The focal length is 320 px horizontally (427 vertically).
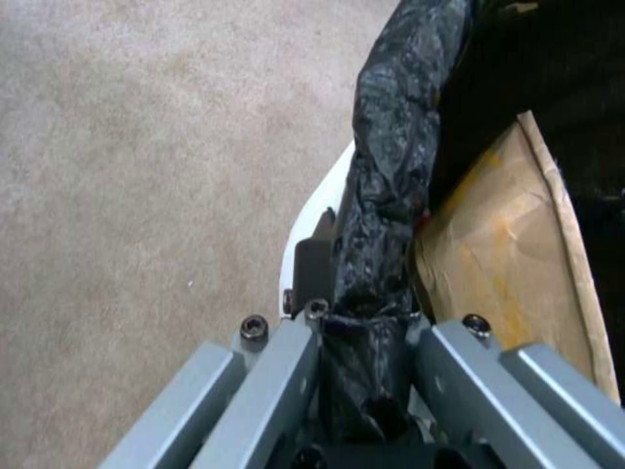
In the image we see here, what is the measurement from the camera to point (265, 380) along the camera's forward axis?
78 mm

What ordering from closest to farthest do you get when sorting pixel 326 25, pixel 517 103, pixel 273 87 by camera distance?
pixel 517 103
pixel 273 87
pixel 326 25

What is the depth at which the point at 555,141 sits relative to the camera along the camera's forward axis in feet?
0.544

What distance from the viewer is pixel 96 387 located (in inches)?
15.92

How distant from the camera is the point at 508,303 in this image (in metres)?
0.147

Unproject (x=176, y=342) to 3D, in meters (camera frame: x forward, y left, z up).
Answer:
(0.460, 0.195, -0.120)

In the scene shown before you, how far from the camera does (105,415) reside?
0.395 m

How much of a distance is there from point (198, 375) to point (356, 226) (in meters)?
0.053

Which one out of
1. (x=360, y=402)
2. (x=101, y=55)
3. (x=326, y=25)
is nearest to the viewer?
(x=360, y=402)

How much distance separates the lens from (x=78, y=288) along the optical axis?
44.6cm

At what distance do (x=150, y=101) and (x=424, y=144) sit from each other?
0.657 metres

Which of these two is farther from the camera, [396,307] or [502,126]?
[502,126]

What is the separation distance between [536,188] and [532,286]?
33mm

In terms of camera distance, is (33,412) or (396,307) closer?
(396,307)

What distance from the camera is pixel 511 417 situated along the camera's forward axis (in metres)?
0.067

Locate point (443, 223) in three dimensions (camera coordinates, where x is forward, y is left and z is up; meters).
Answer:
(0.179, -0.073, 0.003)

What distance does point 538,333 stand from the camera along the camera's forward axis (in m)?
0.139

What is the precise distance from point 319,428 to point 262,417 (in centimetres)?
3.1

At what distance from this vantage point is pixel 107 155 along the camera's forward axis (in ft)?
1.796

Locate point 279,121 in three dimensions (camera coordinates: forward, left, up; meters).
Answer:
(0.734, 0.074, 0.189)

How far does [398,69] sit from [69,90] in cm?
68.2

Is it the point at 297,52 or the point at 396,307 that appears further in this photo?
the point at 297,52

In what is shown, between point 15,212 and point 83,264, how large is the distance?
0.111 meters
